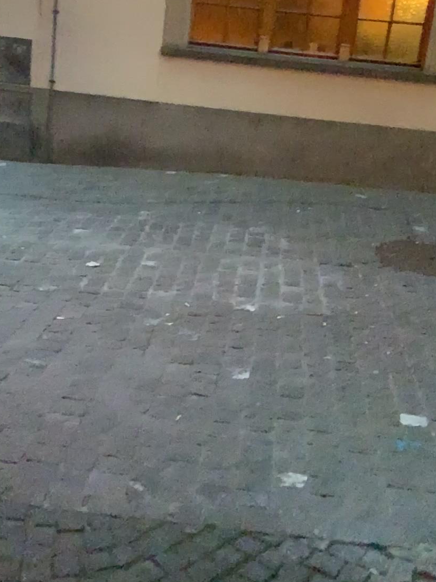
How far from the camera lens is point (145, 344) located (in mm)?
3636

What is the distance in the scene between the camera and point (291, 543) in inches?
92.0

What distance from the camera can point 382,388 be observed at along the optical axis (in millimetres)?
3373

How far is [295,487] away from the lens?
2.61 meters

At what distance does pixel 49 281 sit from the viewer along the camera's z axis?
171 inches

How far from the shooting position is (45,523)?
90.9 inches

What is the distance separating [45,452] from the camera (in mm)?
2671

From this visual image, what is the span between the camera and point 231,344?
3.71 meters

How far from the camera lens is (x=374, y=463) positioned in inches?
109

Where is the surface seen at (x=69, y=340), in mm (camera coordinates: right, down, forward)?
(-633, 212, 3589)

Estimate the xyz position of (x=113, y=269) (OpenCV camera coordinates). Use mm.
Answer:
(-582, -119, 4653)

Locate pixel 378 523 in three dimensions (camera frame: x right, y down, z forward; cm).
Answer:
(45, 65, 245)
